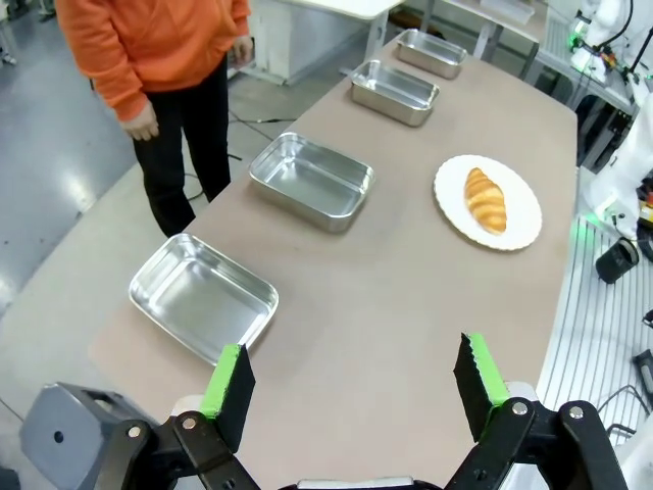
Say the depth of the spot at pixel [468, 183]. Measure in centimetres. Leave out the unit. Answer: 64.0
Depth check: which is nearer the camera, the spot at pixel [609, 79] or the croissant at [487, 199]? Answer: croissant at [487, 199]
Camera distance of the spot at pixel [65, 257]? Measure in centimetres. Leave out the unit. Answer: 149.3
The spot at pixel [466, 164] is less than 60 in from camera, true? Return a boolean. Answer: True
